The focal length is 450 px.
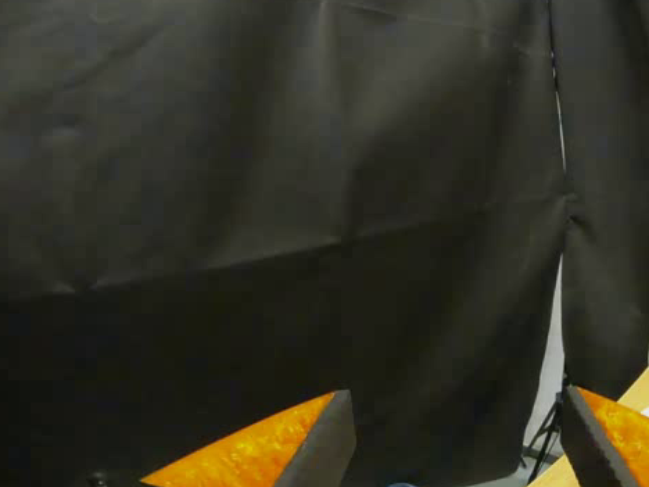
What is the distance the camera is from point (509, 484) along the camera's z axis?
130.6 cm

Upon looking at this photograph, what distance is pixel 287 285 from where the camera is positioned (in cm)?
60.9

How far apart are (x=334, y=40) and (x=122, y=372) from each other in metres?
0.579

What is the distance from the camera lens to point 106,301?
18.76 inches

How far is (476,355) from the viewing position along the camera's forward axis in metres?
0.921

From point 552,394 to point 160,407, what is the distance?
45.37 inches

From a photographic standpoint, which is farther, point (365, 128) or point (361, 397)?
point (361, 397)

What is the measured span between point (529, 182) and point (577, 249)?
0.261m

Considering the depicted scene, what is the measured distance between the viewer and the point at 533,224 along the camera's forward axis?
2.956 ft

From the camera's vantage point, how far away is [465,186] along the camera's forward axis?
767 mm

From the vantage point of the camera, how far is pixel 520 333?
993mm

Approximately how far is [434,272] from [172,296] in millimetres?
466

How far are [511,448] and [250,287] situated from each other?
1181 millimetres

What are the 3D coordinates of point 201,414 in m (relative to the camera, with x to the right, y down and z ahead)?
(-0.189, 0.269, 0.577)

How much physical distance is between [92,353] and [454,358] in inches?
27.80

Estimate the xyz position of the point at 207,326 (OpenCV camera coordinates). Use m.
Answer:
(-0.156, 0.120, 0.556)

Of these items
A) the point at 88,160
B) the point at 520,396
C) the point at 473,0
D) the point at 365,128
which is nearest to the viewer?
the point at 88,160

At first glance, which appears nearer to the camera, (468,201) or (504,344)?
(468,201)

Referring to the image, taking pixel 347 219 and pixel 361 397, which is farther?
pixel 361 397

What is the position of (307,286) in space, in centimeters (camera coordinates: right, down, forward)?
(-2.6, 6.9, 62.9)

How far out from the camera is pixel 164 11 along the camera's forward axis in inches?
17.23

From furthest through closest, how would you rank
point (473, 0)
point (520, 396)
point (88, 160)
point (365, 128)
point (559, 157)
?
point (520, 396) > point (559, 157) > point (473, 0) > point (365, 128) > point (88, 160)

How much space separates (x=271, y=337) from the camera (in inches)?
24.26
